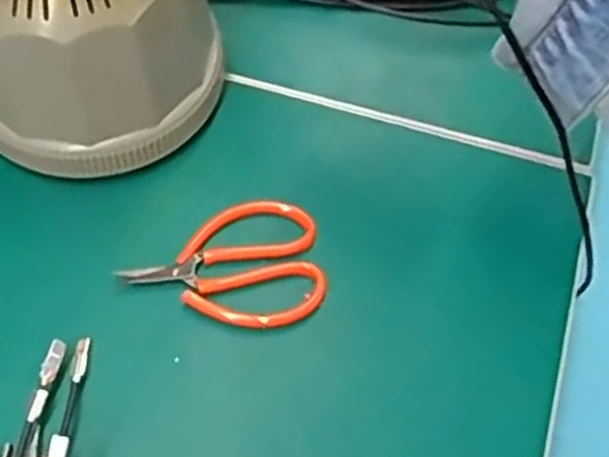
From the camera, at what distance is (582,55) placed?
1.154ft

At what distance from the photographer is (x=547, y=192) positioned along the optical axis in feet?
1.540

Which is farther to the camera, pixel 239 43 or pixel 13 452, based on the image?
pixel 239 43

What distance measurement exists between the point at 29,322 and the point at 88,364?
0.044m

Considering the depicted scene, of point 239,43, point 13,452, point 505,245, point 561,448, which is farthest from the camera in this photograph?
point 561,448

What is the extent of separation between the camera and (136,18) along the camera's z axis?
0.385 m

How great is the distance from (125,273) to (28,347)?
0.219 ft

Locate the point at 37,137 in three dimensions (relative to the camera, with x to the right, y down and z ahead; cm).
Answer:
(-15.4, -5.2, 42.6)

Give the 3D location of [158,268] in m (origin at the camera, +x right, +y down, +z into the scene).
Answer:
(-0.083, 0.022, 0.423)

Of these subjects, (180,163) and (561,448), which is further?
(561,448)

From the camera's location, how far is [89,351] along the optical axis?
0.394 metres

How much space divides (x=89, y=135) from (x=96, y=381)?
0.140 m

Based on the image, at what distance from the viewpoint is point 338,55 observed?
1.761 feet

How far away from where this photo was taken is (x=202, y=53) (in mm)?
445

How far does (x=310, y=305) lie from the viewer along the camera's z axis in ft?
1.382

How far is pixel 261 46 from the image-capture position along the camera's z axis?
537 mm

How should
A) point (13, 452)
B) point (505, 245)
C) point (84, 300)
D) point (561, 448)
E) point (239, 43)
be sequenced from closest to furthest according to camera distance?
point (13, 452), point (84, 300), point (505, 245), point (239, 43), point (561, 448)

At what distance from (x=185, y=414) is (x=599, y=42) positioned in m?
0.260

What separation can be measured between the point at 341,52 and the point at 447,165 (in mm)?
117

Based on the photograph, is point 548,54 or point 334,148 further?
point 334,148

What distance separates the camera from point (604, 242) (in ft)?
2.254

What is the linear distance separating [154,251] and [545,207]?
9.07 inches

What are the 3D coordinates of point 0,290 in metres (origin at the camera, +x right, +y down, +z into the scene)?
(-0.172, 0.035, 0.413)
